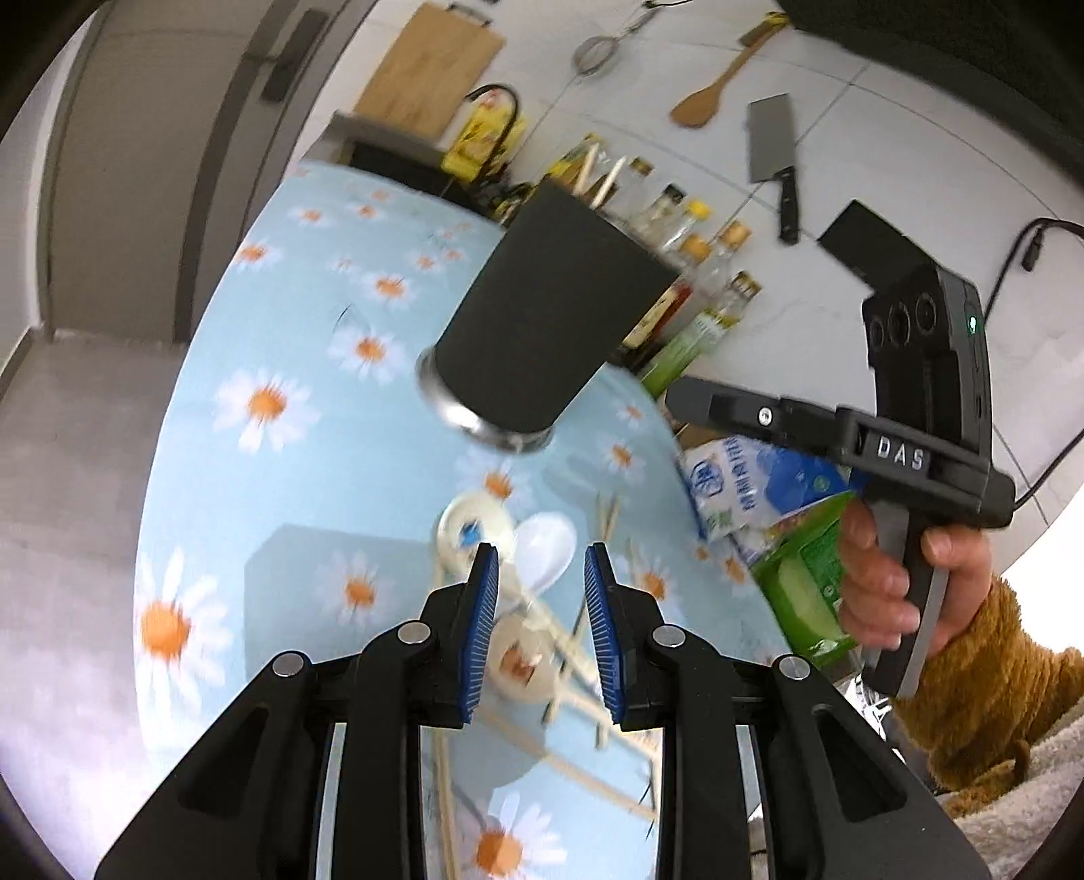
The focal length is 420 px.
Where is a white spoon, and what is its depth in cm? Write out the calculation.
Position in the image: (546, 552)
Edges: (515, 554), (574, 554)
Size in the image = 574 - 515 = 59 px
Real size ~ 3.1 cm
Distance from the camera = focal length * real size / size in the image = 420 * 3.1 / 59 = 22.1 cm
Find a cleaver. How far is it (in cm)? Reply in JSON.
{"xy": [772, 156], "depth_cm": 42.1}
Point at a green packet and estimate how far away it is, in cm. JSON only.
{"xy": [807, 597], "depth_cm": 33.7}
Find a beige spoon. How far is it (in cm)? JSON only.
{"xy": [518, 660], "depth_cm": 18.3}
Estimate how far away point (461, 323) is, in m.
0.26
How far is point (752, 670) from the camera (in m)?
0.07
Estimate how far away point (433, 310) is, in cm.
36.2
